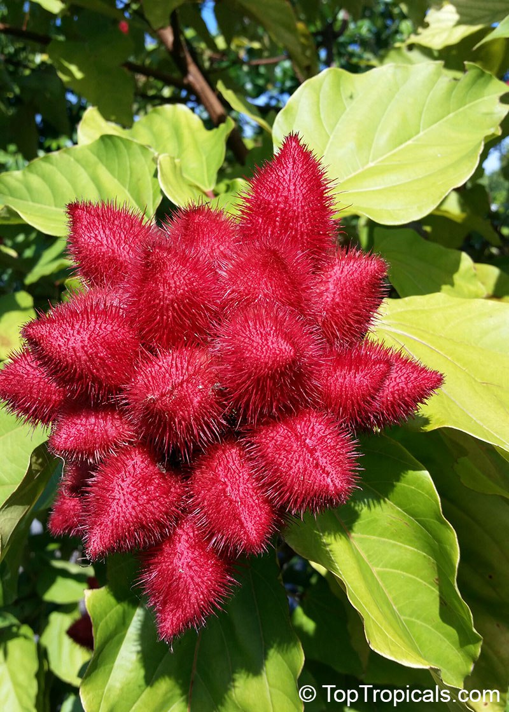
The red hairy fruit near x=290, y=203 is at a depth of 0.305 m.
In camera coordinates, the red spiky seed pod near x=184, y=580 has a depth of 0.289 m.
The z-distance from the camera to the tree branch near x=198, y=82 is 0.574 m.
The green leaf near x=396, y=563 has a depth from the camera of 0.344 m.
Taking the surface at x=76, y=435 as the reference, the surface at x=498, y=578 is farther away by 0.092 m.
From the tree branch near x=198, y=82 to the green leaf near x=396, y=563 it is 0.379 m.
